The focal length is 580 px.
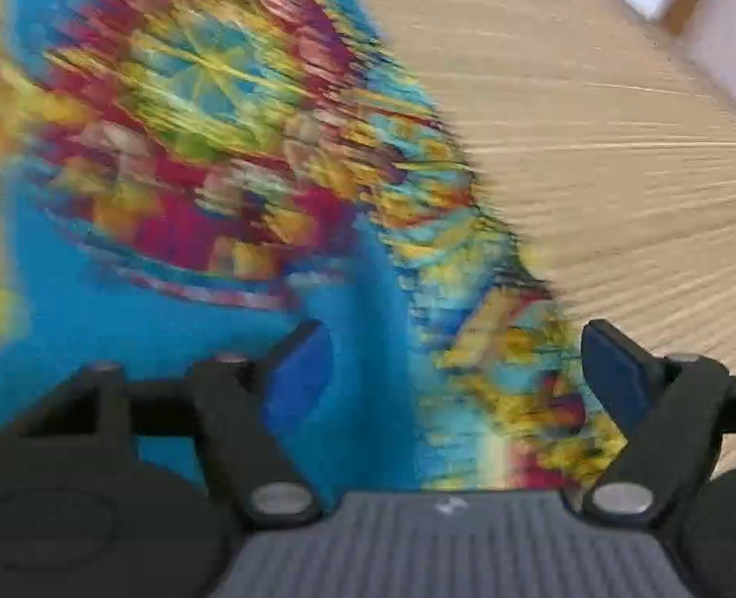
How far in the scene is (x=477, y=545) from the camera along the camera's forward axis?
56 millimetres

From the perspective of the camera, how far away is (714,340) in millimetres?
182

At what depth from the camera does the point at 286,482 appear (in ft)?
0.227

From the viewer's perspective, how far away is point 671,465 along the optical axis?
0.064 m

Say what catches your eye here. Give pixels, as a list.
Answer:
- fabric [170,97]

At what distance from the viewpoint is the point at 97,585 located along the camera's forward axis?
0.165 feet

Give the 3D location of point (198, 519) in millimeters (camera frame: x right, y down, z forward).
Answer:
(-20, 25, 61)

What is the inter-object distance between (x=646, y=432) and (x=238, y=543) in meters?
0.054

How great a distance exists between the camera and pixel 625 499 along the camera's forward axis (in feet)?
0.196

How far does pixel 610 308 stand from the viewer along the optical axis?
0.193 metres

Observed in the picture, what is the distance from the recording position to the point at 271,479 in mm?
70

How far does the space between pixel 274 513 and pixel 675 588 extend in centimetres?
4.3

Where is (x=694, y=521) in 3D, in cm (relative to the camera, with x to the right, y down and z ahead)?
(3.4, 2.5, 5.3)
